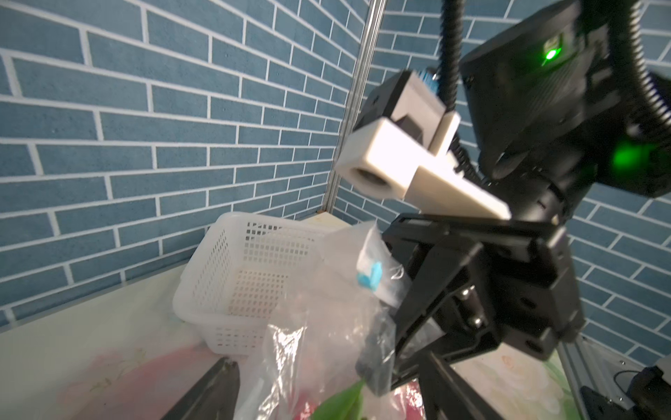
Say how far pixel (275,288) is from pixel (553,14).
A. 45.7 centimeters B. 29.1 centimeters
A
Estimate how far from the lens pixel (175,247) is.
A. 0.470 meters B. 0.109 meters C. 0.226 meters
A
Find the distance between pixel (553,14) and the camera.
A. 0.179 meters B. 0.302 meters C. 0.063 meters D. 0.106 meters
D
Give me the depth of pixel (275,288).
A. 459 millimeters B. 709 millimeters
A
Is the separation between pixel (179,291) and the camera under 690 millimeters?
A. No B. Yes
B
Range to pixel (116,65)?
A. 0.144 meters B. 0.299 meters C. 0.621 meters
B
